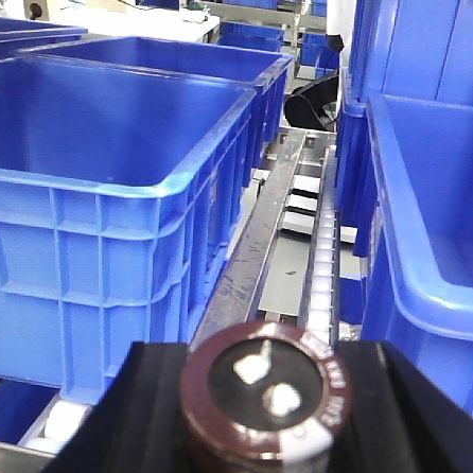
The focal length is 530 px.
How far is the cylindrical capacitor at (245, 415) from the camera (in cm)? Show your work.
Actual size ≈ 2.6 cm
Endpoints: (184, 415), (348, 415)
Size in pixels = 348 - 184 = 164 px
Distance = focal length × actual size / size in pixels = 530 × 2.6 / 164 = 8.4 cm
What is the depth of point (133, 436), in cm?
8.1
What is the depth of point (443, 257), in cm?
62.8
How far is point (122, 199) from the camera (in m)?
0.292
